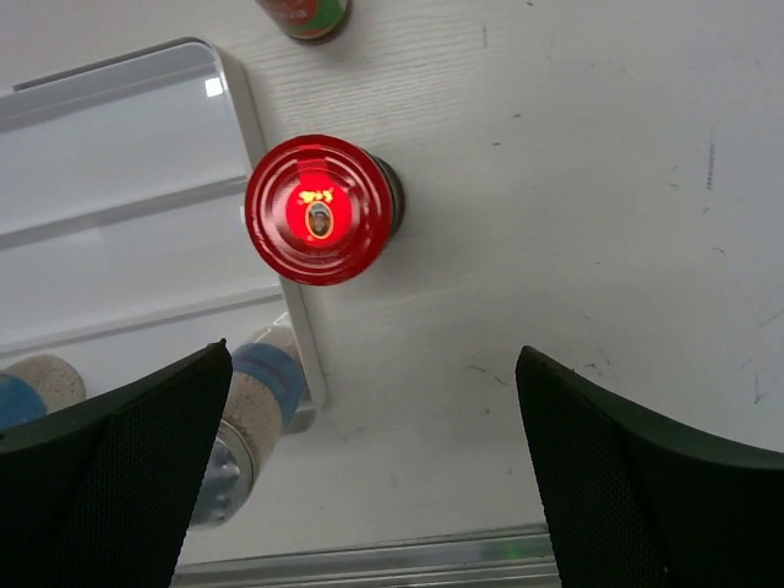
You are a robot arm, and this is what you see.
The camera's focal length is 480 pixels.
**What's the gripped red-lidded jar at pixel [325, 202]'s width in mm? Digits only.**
65

